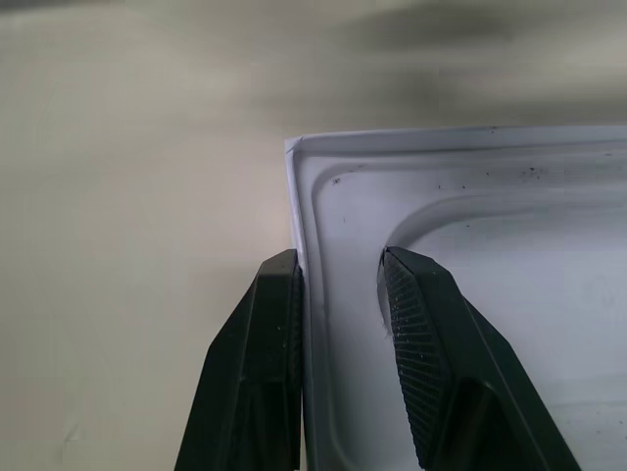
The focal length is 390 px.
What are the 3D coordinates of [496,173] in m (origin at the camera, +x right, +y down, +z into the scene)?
(0.056, -0.019, 0.115)

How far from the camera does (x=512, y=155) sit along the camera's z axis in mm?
117

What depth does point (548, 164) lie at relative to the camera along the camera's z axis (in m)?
0.117

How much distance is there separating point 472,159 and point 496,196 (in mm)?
13

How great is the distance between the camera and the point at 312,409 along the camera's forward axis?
0.076 metres

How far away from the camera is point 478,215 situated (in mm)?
112

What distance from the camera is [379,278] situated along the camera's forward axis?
0.099 metres

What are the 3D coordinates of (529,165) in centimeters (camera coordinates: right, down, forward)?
(6.7, -2.1, 11.6)

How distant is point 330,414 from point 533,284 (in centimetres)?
6.6

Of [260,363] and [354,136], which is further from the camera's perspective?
[354,136]

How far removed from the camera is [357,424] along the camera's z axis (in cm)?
8.4

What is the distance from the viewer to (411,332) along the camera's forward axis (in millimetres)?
74

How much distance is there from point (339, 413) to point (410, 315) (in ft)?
0.093

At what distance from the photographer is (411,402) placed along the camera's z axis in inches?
2.91

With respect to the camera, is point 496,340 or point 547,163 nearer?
point 496,340

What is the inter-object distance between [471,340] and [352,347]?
0.111 ft

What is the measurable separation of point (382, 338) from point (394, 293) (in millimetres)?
18

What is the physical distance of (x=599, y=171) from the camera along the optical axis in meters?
0.117

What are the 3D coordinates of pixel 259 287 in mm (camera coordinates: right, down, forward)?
(-10, 10, 75)

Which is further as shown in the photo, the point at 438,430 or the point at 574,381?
the point at 574,381
